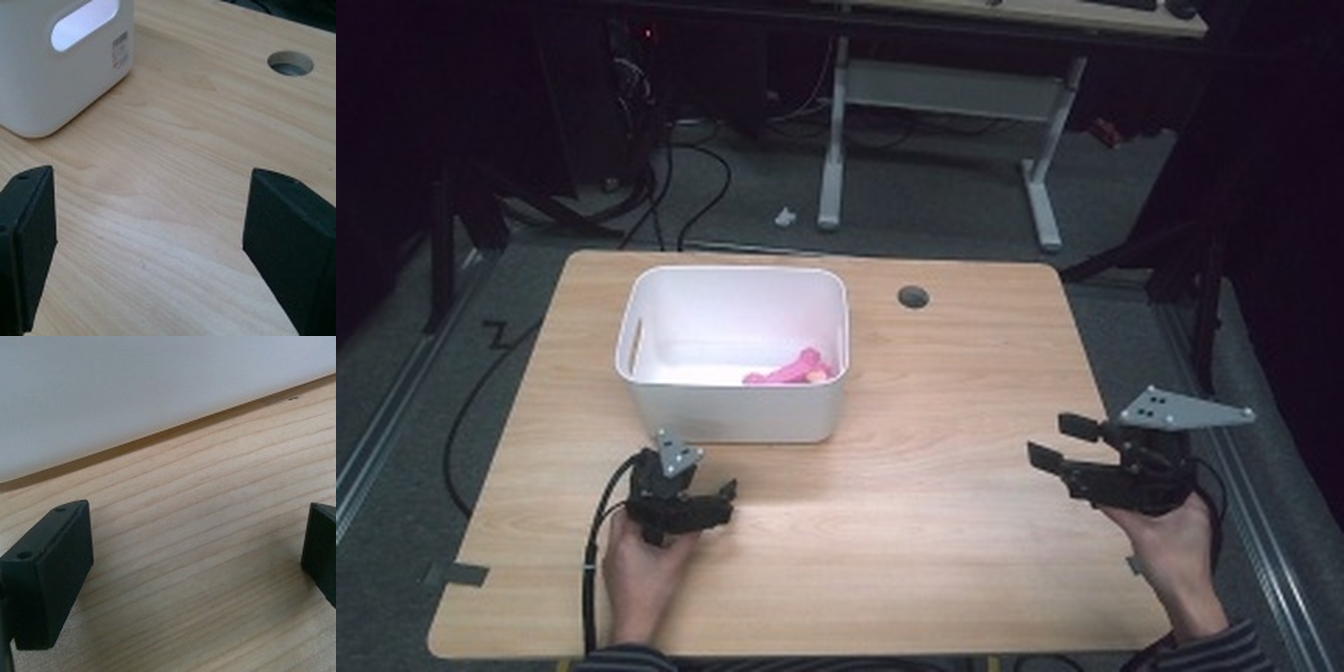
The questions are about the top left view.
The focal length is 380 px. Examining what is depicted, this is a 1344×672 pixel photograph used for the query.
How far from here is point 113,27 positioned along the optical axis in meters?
0.357

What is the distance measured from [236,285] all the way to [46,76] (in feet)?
0.730

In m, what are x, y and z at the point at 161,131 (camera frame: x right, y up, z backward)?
(-0.008, 0.036, -0.379)

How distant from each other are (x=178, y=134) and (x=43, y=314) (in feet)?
0.671

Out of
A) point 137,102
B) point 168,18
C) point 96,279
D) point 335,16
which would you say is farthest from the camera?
point 335,16

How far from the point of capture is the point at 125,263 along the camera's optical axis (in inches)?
11.22

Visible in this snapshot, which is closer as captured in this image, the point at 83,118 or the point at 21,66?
the point at 21,66

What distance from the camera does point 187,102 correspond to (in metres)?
0.407

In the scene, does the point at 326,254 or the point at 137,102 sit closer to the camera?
the point at 326,254

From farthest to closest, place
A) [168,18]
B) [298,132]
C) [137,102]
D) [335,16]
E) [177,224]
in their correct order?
[335,16] > [168,18] > [137,102] > [298,132] > [177,224]

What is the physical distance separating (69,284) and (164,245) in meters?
0.078

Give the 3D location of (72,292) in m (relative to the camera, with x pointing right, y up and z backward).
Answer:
(-0.069, -0.090, -0.267)

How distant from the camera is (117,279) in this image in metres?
0.276

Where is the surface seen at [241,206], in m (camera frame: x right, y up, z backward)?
(0.059, -0.032, -0.322)

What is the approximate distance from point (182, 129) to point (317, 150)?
4.88 inches

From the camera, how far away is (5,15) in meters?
0.258

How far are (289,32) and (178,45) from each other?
0.137 m

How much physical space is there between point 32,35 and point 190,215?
18.6 centimetres

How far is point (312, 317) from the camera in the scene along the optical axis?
0.259 feet

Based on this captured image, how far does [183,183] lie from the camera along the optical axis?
1.104ft

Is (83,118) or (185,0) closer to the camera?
(83,118)

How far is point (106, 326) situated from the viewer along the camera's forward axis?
0.253 m

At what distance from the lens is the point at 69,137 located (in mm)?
370
